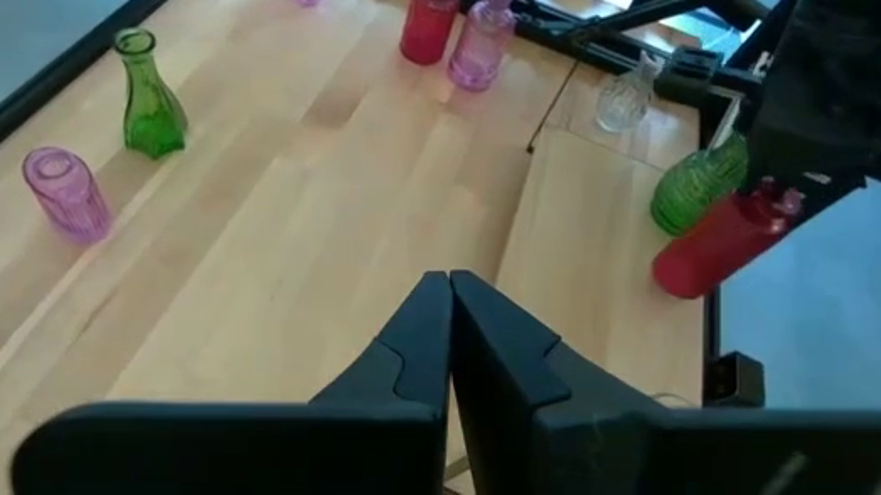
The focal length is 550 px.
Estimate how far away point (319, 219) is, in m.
0.553
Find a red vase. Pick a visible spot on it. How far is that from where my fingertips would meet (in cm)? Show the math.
Where the fingertips would meet: at (444, 292), depth ~ 11.0 cm
Red vase: at (435, 0), depth ~ 66.0 cm
Forward = object depth - fingertip depth = 66.0 - 11.0 = 55.0 cm
Right of the fingertips ~ 4.1 cm
Down from the fingertips ~ -25.7 cm
Distance = sqrt(forward**2 + right**2 + down**2) = sqrt(55.0**2 + 4.1**2 + (-25.7)**2) = 60.8 cm
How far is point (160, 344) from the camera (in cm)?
45.5
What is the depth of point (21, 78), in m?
1.627
